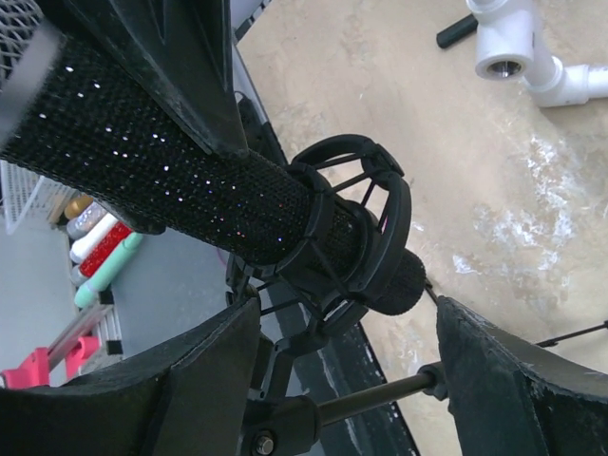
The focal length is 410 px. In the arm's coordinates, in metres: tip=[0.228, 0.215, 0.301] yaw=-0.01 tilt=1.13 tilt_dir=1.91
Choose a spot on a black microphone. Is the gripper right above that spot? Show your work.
Black microphone: pixel (46, 104)
Where the gripper would land: (361, 307)
Gap right in the image ≈ -0.028 m
Gap up in the image ≈ 0.049 m
Image right, in the arm's axes = (cos(yaw), sin(yaw)) = (cos(-0.01), sin(-0.01)) = (1.000, -0.010)
Image up, in the arm's axes = (-sin(yaw), cos(yaw)) = (0.010, 1.000)
Move = gap right × image right + gap up × image up = -0.028 × (1.000, -0.010) + 0.049 × (0.010, 1.000) = (-0.028, 0.049) m
Target = tip + move = (0.228, 0.215) + (-0.028, 0.049) = (0.200, 0.264) m
Length of the move = √((-0.028)² + 0.049²) = 0.056 m
Lined up (within 0.02 m)? 0.056 ≥ 0.02, so no
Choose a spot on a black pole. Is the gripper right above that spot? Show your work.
Black pole: pixel (368, 399)
Where the gripper would land: (361, 307)
Gap right in the image ≈ -0.037 m
Gap up in the image ≈ -0.045 m
Image right, in the arm's axes = (cos(yaw), sin(yaw)) = (cos(-0.01), sin(-0.01)) = (1.000, -0.010)
Image up, in the arm's axes = (-sin(yaw), cos(yaw)) = (0.010, 1.000)
Move = gap right × image right + gap up × image up = -0.037 × (1.000, -0.010) + (-0.045) × (0.010, 1.000) = (-0.037, -0.045) m
Target = tip + move = (0.228, 0.215) + (-0.037, -0.045) = (0.191, 0.170) m
Length of the move = √((-0.037)² + (-0.045)²) = 0.058 m
Lined up (within 0.02 m)? 0.058 ≥ 0.02, so no
